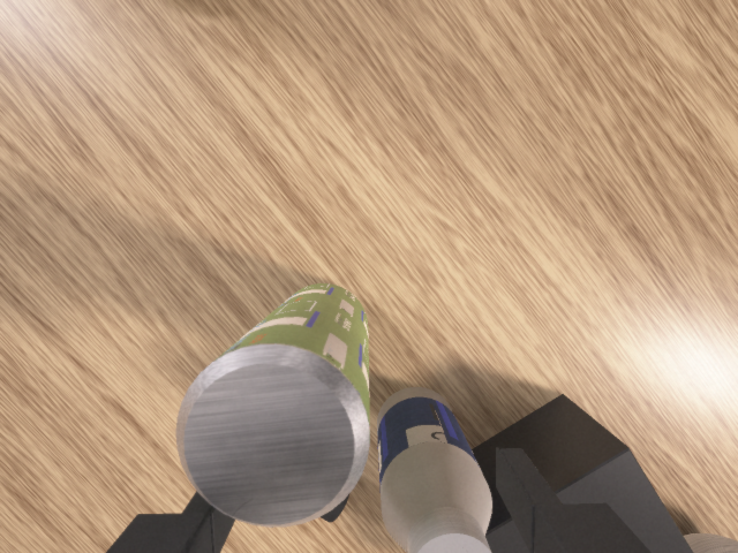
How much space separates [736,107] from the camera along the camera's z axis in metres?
0.22

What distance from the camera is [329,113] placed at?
221 millimetres

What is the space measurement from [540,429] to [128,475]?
0.837ft

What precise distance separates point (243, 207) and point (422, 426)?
15.6cm

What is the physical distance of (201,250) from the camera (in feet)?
0.75

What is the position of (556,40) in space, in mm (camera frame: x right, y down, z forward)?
(105, -133, 218)

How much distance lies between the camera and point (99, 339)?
0.771 ft

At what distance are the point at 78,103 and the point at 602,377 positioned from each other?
0.35 m

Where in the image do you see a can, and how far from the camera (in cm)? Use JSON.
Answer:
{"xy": [283, 413], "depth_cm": 10.1}

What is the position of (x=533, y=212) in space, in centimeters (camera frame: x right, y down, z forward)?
(9.7, -3.8, 22.8)

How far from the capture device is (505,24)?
21.6 centimetres

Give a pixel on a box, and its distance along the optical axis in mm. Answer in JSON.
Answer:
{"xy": [578, 476], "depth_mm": 182}

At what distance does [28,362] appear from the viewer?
9.31 inches

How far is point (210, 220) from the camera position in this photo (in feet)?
0.75

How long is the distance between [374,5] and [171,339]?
227mm

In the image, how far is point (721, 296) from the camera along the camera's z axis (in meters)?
0.23

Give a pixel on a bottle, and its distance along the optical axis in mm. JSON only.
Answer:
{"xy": [429, 477], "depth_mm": 158}
